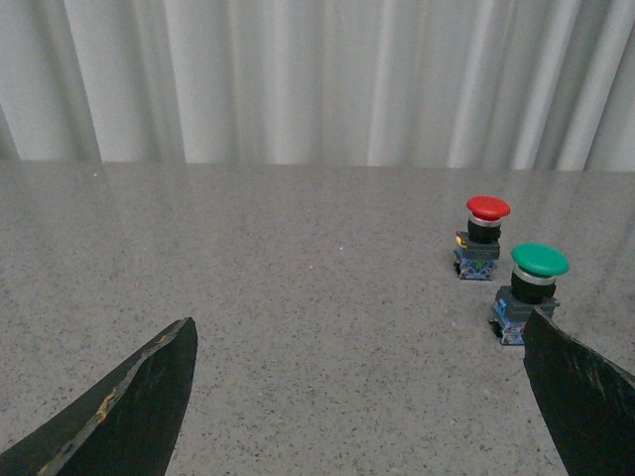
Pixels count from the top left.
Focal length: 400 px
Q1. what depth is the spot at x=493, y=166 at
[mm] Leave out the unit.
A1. 695

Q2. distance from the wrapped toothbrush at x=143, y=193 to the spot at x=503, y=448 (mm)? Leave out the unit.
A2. not in frame

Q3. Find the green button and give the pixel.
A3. x=528, y=292

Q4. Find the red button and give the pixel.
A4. x=483, y=237

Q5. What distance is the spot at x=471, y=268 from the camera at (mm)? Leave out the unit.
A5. 380

